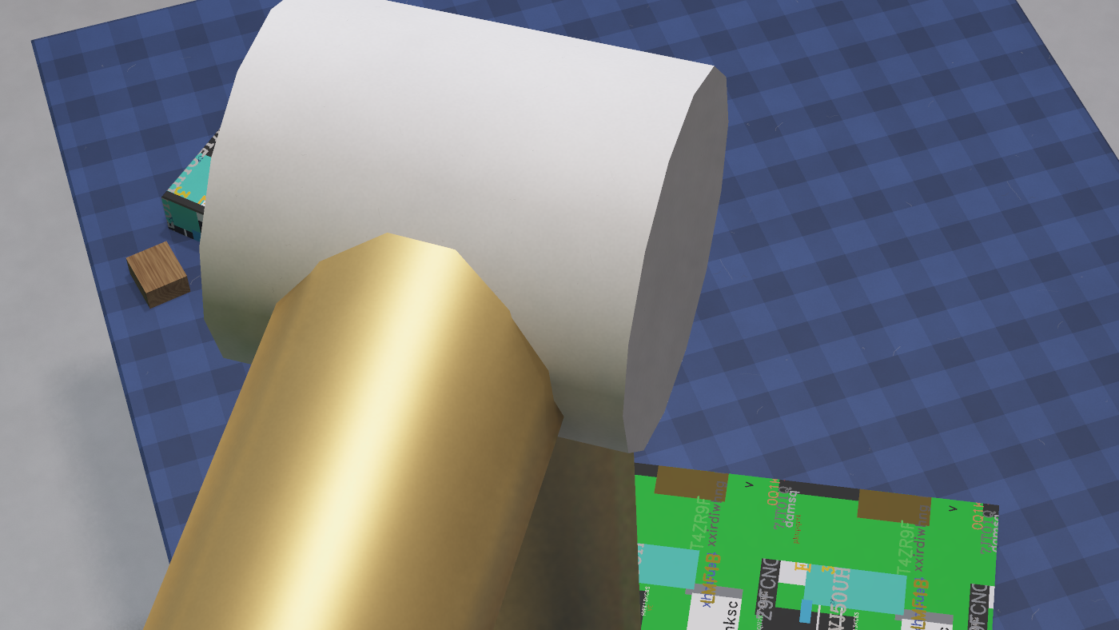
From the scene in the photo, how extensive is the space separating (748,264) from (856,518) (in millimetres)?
182

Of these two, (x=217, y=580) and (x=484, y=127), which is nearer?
(x=217, y=580)

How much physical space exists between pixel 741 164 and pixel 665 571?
284mm

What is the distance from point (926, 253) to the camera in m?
1.307

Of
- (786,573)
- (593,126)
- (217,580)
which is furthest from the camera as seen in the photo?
(786,573)

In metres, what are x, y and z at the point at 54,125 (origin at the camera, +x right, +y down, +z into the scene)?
(-0.293, -0.110, 1.386)

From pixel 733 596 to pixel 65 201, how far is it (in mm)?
1210

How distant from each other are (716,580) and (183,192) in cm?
37.5

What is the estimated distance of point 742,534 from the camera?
118.1 cm

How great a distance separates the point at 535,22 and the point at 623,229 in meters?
0.894

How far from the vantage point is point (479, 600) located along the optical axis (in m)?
0.538

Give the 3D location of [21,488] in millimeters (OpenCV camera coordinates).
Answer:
(-454, 147, 2014)

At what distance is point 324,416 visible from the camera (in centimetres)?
53.5

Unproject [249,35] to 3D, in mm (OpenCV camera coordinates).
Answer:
(-185, -167, 1426)

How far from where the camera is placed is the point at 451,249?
1.822 ft

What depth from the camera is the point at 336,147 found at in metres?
0.562

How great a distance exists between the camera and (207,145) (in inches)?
52.48

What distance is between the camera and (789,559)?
1.171m

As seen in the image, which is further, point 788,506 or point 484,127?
point 788,506

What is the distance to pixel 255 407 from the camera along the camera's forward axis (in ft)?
1.799

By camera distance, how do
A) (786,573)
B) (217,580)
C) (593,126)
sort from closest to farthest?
1. (217,580)
2. (593,126)
3. (786,573)

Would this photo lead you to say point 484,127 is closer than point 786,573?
Yes

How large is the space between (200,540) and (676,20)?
36.68 inches
